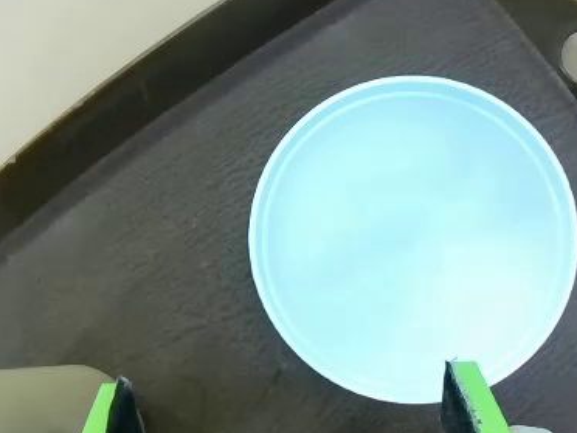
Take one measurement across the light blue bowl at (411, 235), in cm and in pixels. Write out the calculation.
True size ~ 11.3 cm
Edges: (258, 290), (570, 186)
Apparent size = sqrt((570 - 258)**2 + (290 - 186)**2) = 329 px
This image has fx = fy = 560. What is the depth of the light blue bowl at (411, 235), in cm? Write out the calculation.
Depth = focal length * true size / apparent size = 560 * 11.3 / 329 = 19.2 cm
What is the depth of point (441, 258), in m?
0.187
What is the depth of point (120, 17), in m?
0.269
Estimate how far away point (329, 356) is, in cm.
18.0
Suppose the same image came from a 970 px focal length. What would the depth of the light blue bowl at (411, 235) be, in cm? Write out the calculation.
Depth = focal length * true size / apparent size = 970 * 11.3 / 329 = 33.3 cm
